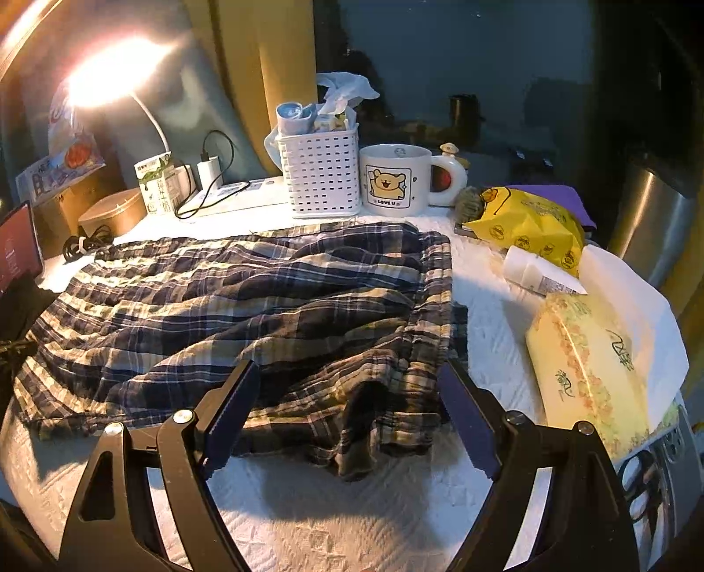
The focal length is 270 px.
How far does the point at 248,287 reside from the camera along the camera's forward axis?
6.43 inches

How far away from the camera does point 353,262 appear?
0.175 meters

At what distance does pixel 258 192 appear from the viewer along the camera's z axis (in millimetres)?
387

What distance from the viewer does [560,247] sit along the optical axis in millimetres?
204

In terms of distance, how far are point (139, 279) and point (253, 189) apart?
0.231 meters

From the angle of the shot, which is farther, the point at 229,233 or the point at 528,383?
the point at 229,233

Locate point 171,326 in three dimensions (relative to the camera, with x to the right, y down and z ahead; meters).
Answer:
(-0.131, 0.028, 0.169)

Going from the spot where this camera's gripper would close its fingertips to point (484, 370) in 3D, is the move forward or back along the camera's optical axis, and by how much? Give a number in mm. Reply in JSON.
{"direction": "forward", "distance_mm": 36}

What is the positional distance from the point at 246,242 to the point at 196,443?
0.700ft

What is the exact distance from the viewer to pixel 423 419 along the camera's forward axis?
113mm

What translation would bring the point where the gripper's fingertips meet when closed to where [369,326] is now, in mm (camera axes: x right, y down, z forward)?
(10, -16, 18)

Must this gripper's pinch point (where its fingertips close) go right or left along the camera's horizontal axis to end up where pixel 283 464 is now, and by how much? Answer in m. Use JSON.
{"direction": "left", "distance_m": 0.038}

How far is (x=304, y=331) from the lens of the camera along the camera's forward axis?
0.466 feet

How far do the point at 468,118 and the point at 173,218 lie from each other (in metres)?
0.649

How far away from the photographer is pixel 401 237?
20.0cm

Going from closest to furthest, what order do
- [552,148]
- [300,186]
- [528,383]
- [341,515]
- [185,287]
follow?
[341,515]
[528,383]
[185,287]
[300,186]
[552,148]

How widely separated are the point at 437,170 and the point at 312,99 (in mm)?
210

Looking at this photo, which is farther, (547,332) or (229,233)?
(229,233)

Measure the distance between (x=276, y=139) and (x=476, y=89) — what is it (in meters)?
0.482

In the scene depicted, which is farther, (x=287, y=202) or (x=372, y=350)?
(x=287, y=202)

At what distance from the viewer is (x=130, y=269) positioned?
25.1 cm

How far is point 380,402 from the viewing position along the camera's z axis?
11.8cm

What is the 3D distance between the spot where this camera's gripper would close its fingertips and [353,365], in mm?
2

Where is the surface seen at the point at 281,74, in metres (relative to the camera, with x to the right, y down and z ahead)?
(-0.093, -0.296, 0.281)

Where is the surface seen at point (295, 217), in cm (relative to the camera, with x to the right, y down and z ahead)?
(-7.2, -9.6, 35.2)

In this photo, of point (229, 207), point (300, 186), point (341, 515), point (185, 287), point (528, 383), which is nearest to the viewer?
point (341, 515)

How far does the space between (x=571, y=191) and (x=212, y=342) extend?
54.2cm
